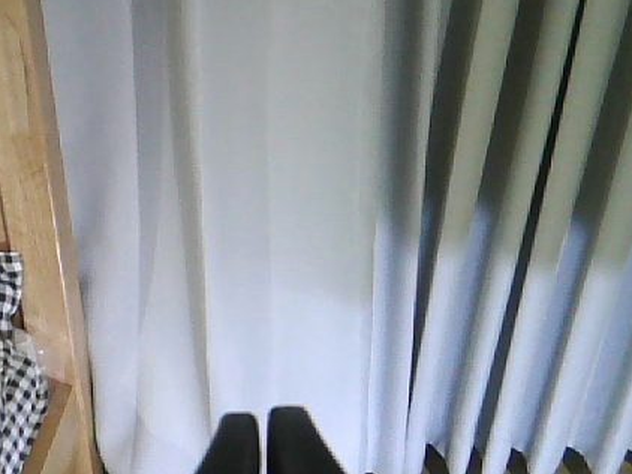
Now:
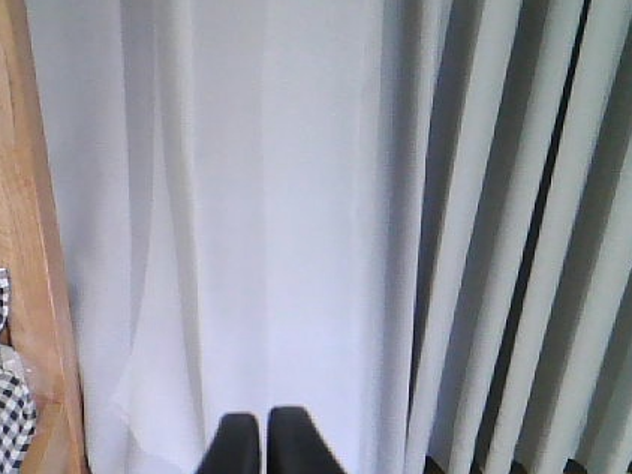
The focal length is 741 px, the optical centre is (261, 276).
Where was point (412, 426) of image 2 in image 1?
[413, 414]
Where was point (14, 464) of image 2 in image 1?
[27, 441]
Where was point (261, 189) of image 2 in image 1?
[266, 178]
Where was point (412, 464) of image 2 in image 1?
[413, 451]
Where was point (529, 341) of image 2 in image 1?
[528, 329]
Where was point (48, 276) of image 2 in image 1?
[60, 261]
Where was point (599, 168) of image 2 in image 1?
[597, 160]
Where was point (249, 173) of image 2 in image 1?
[255, 162]
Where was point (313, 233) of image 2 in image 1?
[317, 221]
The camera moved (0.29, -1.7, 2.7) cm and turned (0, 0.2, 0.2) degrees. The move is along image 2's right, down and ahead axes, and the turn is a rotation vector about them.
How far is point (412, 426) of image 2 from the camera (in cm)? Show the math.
Match in image 1: (413, 414)
Lens distortion: small
With the camera's turn undone = (413, 414) rotated by (0, -0.2, -0.2) degrees = (411, 413)
Parallax in y = 413 - 426 = -13 px
Pixels from centre = 413 - 276 = 137 px
Depth = (focal length × move down - pixels from centre × move ahead) / parallax = (741 × (-1.7) - 137 × 2.7) / (-13) = (-1259.7 - 369.9) / (-13) = -1629.6 / (-13) = 125.4 cm
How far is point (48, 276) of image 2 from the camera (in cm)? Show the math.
Match in image 1: (60, 261)
Lens distortion: small
With the camera's turn undone = (60, 261) rotated by (0, -0.2, -0.2) degrees = (57, 262)
Parallax in y = 262 - 276 = -14 px
Pixels from centre = 262 - 276 = -14 px
Depth = (focal length × move down - pixels from centre × move ahead) / parallax = (741 × (-1.7) - (-14) × 2.7) / (-14) = (-1259.7 - (-37.8)) / (-14) = -1221.9 / (-14) = 87.3 cm
